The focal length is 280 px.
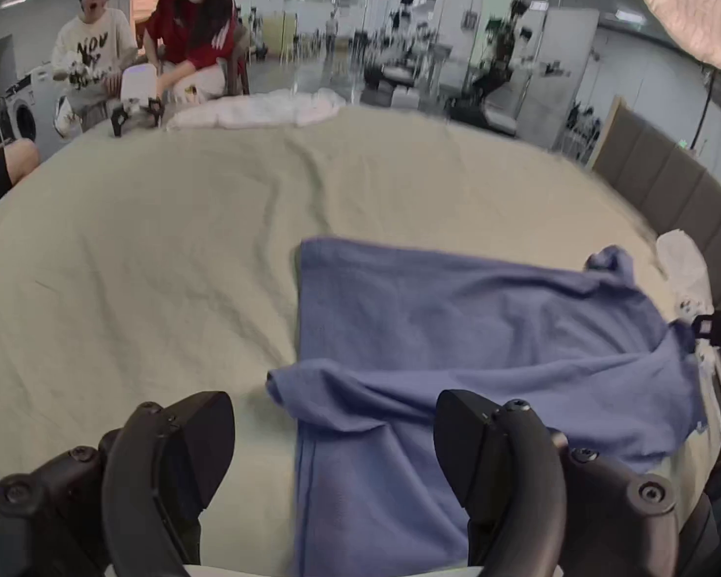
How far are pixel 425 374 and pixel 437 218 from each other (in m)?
0.23

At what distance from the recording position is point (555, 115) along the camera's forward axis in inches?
78.18

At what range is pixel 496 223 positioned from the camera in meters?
0.39

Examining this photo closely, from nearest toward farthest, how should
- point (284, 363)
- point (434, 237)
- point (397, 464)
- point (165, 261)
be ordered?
point (397, 464)
point (284, 363)
point (165, 261)
point (434, 237)

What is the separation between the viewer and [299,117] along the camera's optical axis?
22.14 inches

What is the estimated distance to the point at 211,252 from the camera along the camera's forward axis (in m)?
0.26

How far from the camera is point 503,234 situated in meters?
0.38

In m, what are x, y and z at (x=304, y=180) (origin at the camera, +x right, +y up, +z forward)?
(-0.079, 0.155, 0.374)

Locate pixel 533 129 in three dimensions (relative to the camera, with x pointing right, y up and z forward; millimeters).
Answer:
(1984, 1715, 2400)

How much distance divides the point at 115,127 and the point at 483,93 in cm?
274.0

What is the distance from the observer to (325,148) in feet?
1.52

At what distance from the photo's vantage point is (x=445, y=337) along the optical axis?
0.24 m

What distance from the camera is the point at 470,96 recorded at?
2050mm

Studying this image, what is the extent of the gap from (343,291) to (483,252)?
0.20 metres

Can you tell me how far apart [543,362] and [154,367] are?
13.81 inches

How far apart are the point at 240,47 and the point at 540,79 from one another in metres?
3.11

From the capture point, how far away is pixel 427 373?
0.693 feet

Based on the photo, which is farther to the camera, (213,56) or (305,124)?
(213,56)

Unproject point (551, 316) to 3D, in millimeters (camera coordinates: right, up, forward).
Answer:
(227, -37, 282)

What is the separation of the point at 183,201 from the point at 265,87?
3.96 meters

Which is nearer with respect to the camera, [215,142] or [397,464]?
[397,464]

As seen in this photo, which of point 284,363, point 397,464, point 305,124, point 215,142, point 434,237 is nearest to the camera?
point 397,464

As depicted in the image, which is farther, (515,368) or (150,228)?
(150,228)
